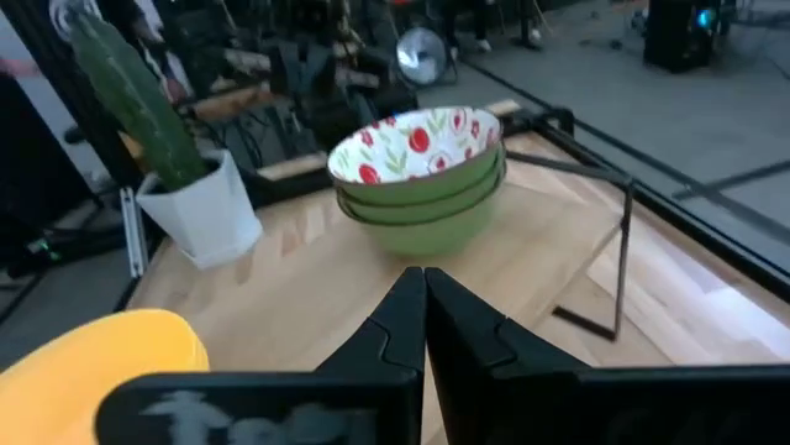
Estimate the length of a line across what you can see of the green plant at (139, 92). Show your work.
Physical size: about 6.7 cm
Edge pixels: (113, 112), (156, 80)
Apparent size = sqrt((156 - 113)^2 + (112 - 80)^2) = 54 px
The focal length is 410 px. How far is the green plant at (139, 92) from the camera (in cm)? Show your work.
Depth = focal length * physical size / apparent size = 410 * 6.7 / 54 = 50.9 cm
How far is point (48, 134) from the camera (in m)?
2.978
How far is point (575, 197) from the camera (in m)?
0.571
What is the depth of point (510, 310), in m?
0.240
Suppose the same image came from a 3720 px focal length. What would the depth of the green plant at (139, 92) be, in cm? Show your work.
Depth = focal length * physical size / apparent size = 3720 * 6.7 / 54 = 461.6 cm
